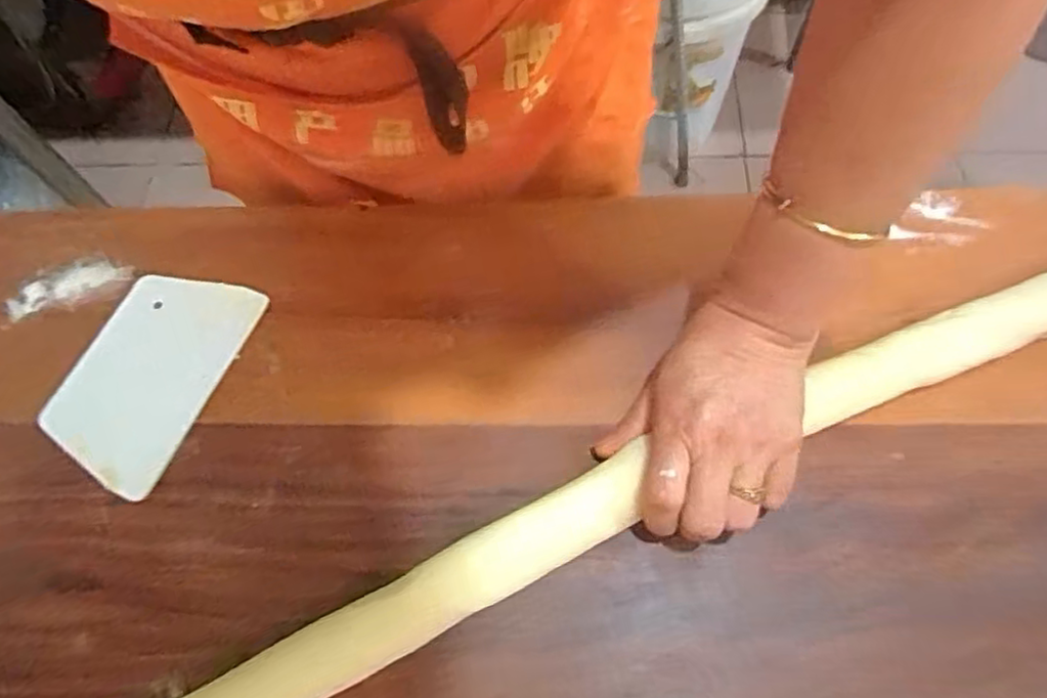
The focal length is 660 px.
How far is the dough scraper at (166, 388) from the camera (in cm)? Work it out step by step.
Opposite edges: (235, 284), (105, 490)
True size ≈ 16.3 cm
Apparent size = √((235 - 105)² + (490 - 284)²) = 244 px
Depth = focal length · true size / apparent size = 660 · 16.3 / 244 = 44.1 cm
